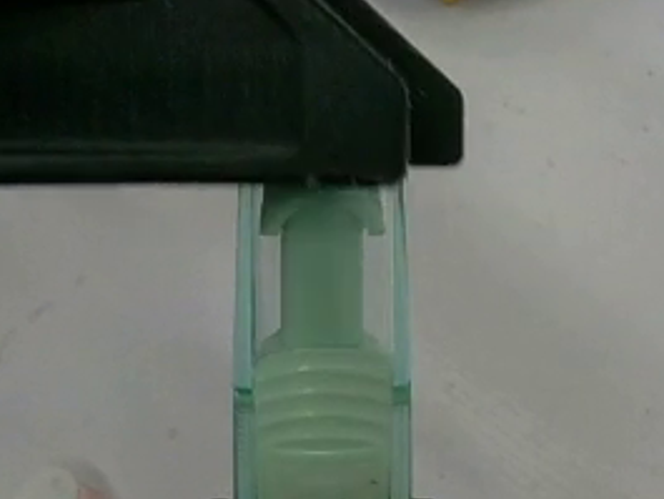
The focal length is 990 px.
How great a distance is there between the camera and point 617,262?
0.386 metres

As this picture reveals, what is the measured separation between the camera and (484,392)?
0.373 m

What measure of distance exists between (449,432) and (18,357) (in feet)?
0.646

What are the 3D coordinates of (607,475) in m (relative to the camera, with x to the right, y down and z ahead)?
(0.099, 0.081, 0.345)

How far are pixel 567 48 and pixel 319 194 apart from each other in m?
0.341

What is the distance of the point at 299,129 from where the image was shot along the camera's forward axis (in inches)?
4.79

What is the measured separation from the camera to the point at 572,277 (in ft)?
1.273

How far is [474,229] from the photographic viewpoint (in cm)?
40.9

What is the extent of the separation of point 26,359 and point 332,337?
335mm

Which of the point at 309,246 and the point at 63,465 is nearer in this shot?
the point at 309,246

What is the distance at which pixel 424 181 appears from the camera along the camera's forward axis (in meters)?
0.427

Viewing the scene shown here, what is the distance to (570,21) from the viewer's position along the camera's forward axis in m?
0.450

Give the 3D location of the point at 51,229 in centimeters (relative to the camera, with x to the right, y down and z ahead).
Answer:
(-13.1, -0.9, 46.7)

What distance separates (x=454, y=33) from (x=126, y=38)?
35.8 centimetres

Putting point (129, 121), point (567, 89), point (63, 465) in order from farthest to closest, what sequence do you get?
point (567, 89) → point (63, 465) → point (129, 121)

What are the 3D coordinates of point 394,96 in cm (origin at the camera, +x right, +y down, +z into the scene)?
(0.8, -1.8, 12.3)

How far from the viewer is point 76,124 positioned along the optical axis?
12.3 centimetres

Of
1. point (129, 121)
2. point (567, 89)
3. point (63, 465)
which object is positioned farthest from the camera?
point (567, 89)

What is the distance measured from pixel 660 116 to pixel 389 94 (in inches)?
12.63

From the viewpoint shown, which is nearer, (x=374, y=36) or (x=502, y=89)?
(x=374, y=36)

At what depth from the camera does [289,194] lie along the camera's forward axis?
129 mm

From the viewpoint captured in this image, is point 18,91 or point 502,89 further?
point 502,89

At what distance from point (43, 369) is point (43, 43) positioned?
12.96 inches
